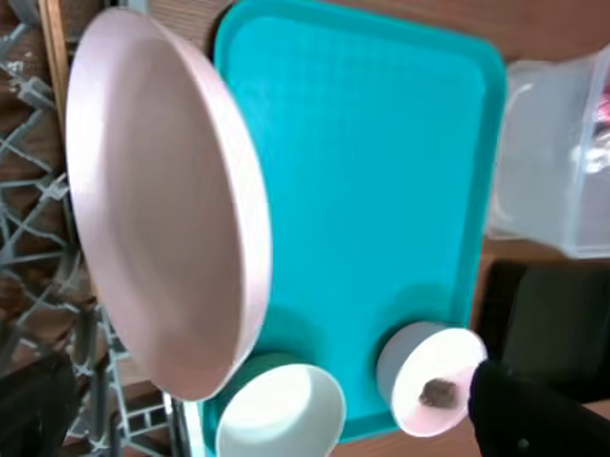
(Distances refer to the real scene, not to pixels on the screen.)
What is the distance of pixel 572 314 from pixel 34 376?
2.180ft

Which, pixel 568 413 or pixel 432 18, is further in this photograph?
pixel 432 18

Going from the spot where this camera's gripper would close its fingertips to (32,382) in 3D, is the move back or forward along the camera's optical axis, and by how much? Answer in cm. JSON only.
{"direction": "back", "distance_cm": 2.0}

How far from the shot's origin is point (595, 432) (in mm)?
65

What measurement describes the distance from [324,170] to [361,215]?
60 millimetres

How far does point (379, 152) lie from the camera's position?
1.322 feet

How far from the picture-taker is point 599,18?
50.3cm

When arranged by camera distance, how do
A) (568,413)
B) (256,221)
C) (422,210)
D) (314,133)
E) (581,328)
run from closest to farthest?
1. (568,413)
2. (256,221)
3. (314,133)
4. (422,210)
5. (581,328)

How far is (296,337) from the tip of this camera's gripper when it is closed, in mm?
314

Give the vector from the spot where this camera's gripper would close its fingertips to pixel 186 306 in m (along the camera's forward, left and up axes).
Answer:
(0.107, 0.051, -0.005)

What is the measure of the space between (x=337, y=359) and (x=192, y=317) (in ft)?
0.865

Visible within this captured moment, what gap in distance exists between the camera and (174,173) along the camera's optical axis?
0.204 meters

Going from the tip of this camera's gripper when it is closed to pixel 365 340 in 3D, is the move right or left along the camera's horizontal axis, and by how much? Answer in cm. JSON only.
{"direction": "right", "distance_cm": 7.0}

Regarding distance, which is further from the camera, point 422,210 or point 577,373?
point 577,373

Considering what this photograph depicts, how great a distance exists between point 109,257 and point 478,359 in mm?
390

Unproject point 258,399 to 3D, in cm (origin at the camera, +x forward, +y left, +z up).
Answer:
(39.2, 4.5, -16.4)

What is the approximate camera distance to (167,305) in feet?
0.715

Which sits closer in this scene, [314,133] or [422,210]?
[314,133]

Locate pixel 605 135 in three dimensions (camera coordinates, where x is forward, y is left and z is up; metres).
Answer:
(0.515, -0.356, 0.111)

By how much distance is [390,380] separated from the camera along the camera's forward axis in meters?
0.415

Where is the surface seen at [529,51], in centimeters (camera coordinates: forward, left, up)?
(46.5, -24.3, 19.3)

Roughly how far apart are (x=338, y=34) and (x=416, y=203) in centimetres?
18.1

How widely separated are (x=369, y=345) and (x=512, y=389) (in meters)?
0.371

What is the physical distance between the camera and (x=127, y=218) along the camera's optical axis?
0.239m

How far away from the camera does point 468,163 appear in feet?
1.487

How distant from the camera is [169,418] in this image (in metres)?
0.347

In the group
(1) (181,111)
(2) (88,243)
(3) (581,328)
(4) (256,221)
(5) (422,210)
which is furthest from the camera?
(3) (581,328)
